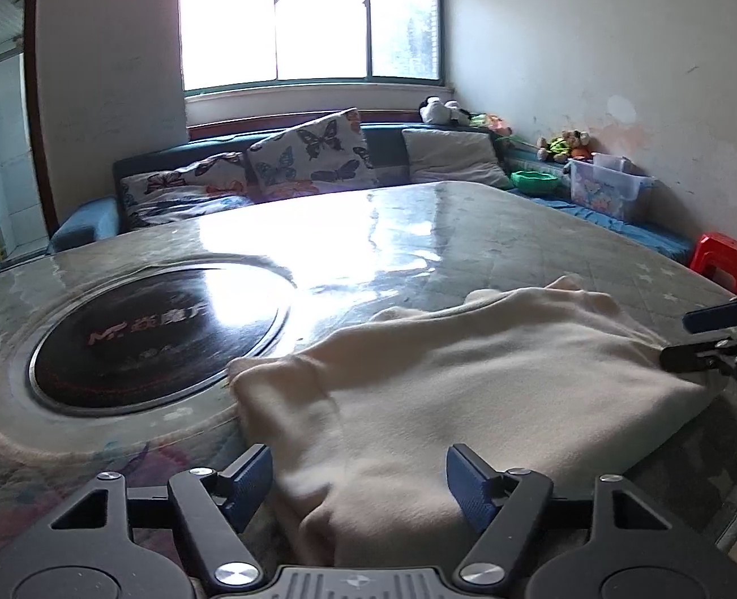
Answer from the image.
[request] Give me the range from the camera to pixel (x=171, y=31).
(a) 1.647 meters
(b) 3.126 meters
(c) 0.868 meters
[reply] a
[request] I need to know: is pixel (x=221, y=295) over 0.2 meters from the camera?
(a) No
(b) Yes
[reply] b
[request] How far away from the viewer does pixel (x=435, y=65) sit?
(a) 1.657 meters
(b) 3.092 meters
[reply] b
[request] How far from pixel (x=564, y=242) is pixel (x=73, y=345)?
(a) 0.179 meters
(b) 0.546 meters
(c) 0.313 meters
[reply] b
